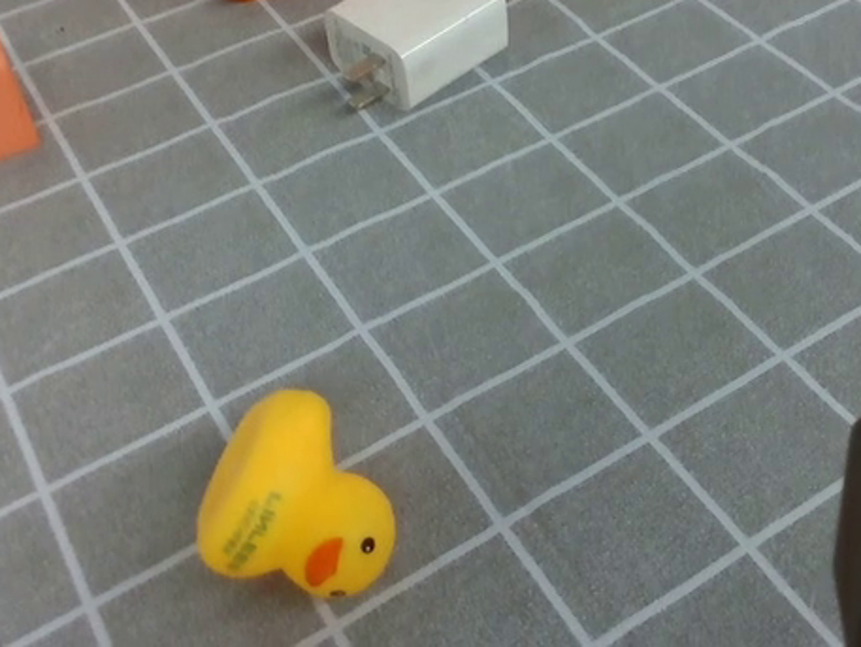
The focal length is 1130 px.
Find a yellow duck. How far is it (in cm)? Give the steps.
Pixel: (279, 506)
Edges: (213, 472), (392, 510)
Size in pixels = √((392 − 213)² + (510 − 472)²) = 183 px
Real size ≈ 4.4 cm
Depth = focal length × real size / size in pixels = 1130 × 4.4 / 183 = 27.2 cm
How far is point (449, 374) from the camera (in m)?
0.33
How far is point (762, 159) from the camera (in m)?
0.40
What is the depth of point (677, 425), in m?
0.32
